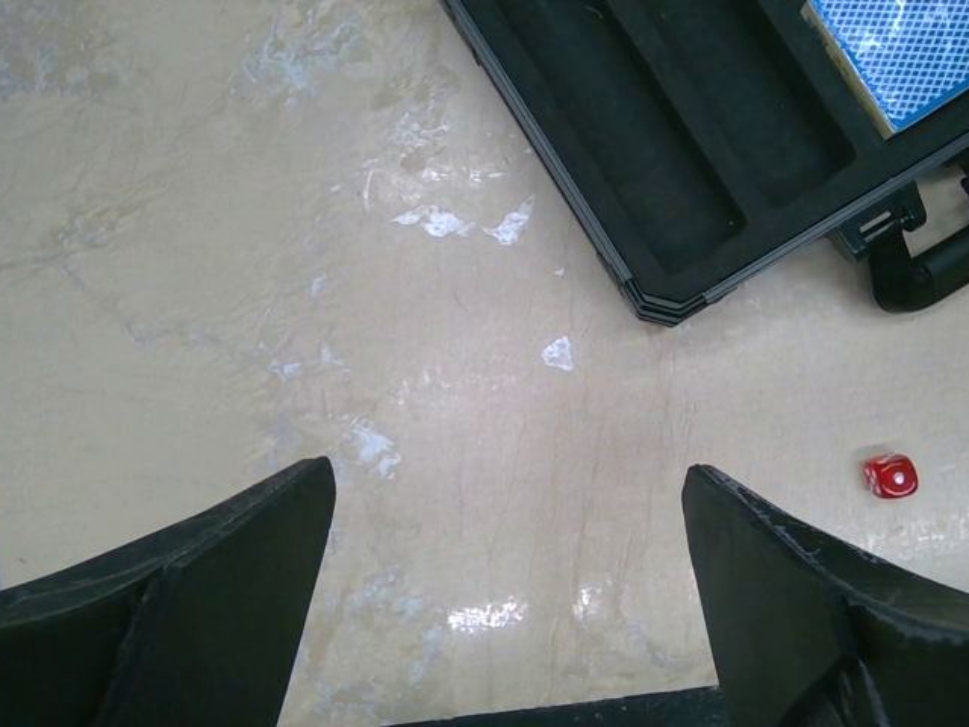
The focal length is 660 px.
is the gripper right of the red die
no
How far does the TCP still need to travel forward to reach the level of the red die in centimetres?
8.7
